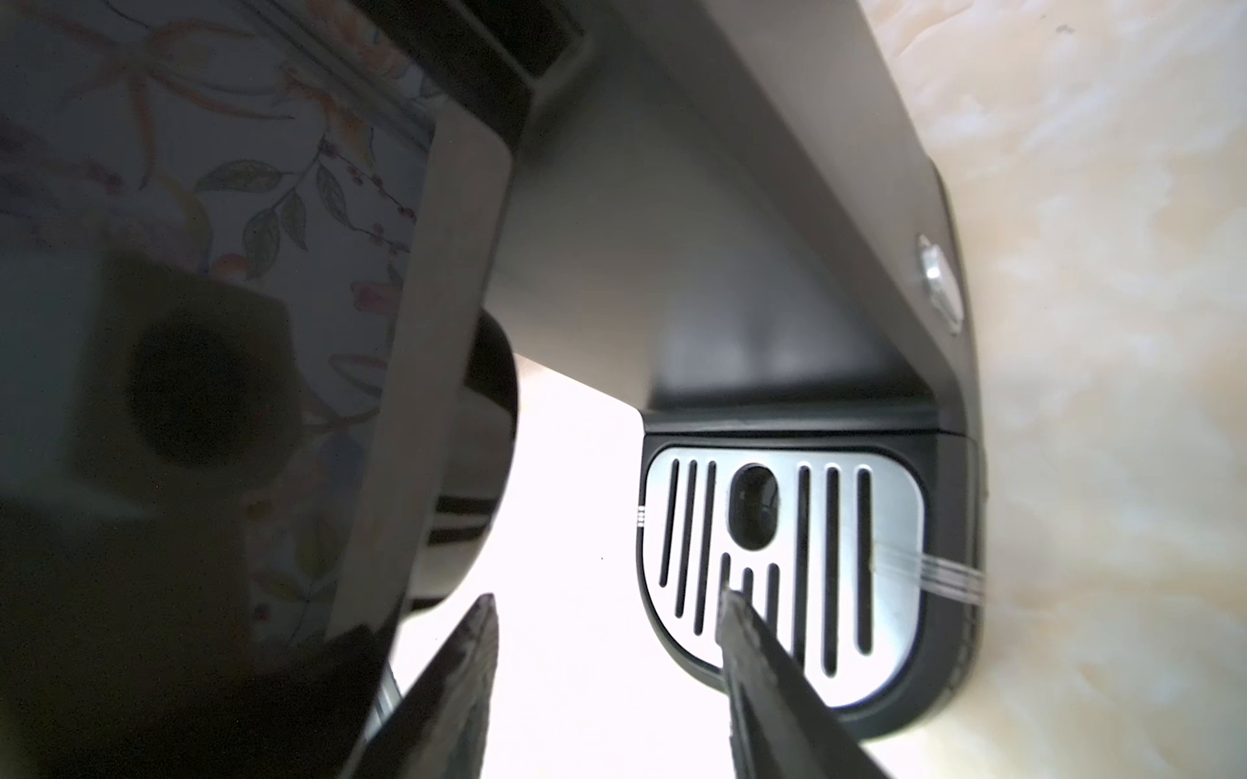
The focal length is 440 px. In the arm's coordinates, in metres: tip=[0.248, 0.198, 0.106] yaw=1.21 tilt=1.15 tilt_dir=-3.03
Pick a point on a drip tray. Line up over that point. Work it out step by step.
Drip tray: pixel (784, 574)
Where the gripper would land: (780, 622)
Offset right in the image ≈ 0.003 m
Offset up in the image ≈ 0.014 m
Image right, in the arm's axes = (cos(yaw), sin(yaw)) = (cos(1.21), sin(1.21)) = (0.353, 0.936)
Image up, in the arm's axes = (-sin(yaw), cos(yaw)) = (-0.936, 0.353)
Move = offset right · image right + offset up · image up = 0.003 · (0.353, 0.936) + 0.014 · (-0.936, 0.353) = (-0.012, 0.008) m
Goal = tip + move = (0.248, 0.198) + (-0.012, 0.008) = (0.236, 0.206) m
Distance to move = √((-0.012)² + 0.008²) = 0.014 m
Lined up already (within 0.02 m)? 0.014 < 0.02, so yes
